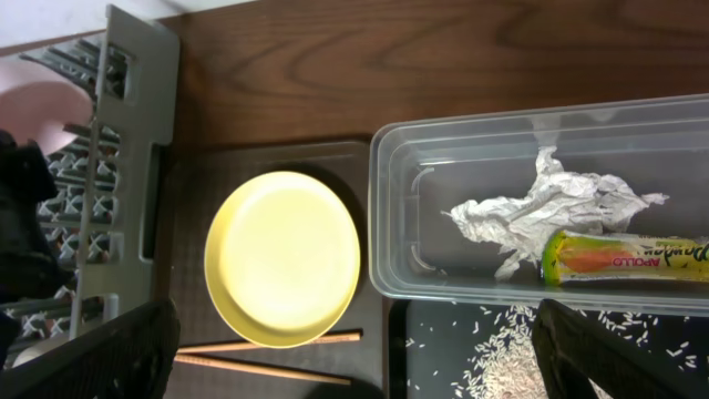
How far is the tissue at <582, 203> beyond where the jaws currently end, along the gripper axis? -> 19.7 centimetres ahead.
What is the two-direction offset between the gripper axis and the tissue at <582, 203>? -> It's 19.0 centimetres right and 5.6 centimetres down.
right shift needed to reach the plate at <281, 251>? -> No.
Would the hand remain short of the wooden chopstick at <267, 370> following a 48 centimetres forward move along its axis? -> No.
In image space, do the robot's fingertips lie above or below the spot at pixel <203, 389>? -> In the photo, the robot's fingertips are above the spot at pixel <203, 389>.
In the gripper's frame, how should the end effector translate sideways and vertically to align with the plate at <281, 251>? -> Shift 8.0 centimetres left and 15.1 centimetres down.
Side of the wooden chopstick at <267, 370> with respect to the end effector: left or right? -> Left.
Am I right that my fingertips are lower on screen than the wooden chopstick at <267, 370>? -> No.
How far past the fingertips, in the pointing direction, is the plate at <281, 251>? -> 27.0 centimetres along the approach axis.
